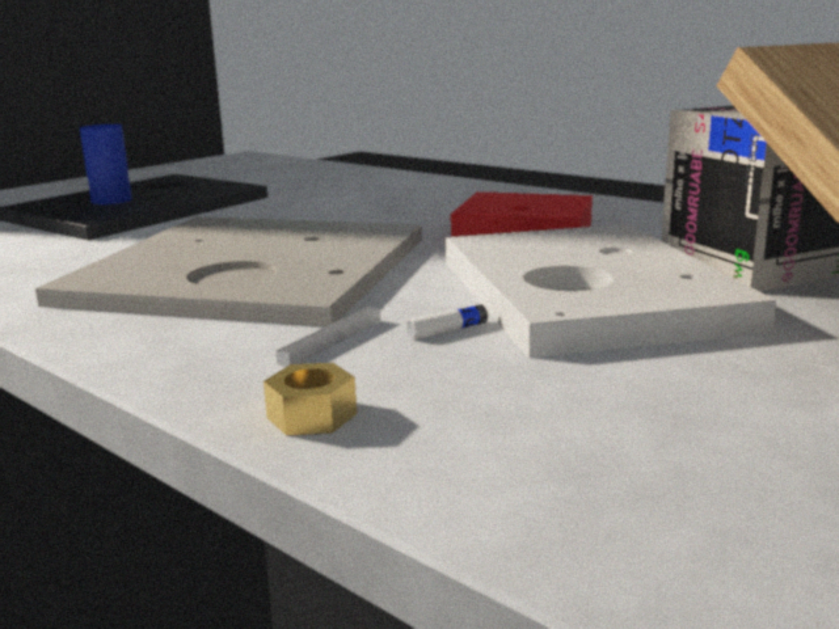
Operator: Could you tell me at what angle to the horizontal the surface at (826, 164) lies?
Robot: 90°
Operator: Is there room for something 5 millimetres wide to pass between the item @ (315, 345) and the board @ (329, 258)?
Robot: yes
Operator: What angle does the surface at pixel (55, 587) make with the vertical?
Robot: 0°
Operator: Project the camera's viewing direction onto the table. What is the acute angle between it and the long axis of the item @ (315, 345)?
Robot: 34°
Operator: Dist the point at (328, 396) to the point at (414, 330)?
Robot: 103 millimetres
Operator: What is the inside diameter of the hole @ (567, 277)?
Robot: 48 millimetres
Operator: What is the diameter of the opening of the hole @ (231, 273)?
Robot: 54 millimetres
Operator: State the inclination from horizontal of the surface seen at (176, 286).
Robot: 0°
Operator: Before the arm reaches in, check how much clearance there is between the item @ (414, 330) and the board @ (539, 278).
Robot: 6 millimetres
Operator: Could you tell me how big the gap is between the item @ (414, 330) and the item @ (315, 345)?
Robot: 24 millimetres
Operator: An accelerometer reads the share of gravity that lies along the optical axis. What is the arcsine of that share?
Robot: 19°
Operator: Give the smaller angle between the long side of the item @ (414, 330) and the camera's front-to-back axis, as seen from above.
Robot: 60°
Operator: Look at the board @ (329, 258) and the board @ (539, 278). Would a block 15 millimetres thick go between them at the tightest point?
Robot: yes
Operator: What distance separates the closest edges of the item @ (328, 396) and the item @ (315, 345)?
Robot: 37 millimetres
